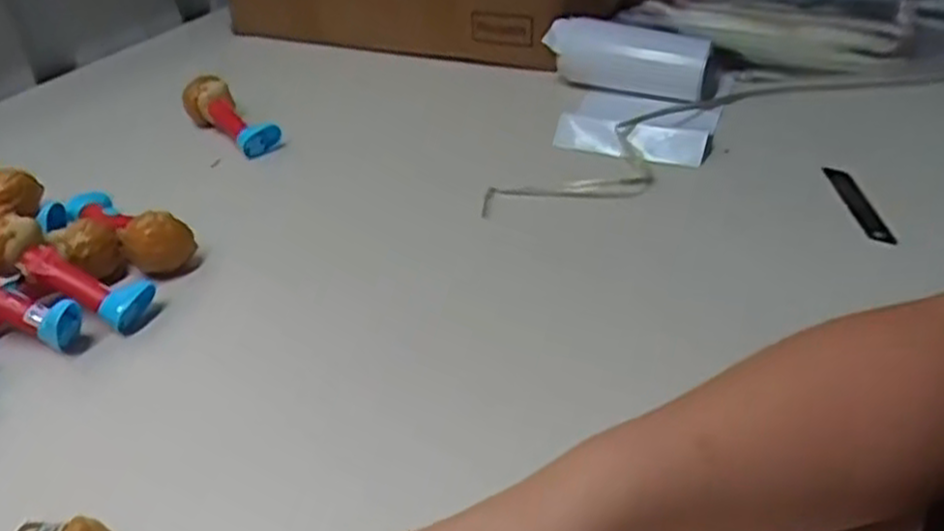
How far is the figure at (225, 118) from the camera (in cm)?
70.7
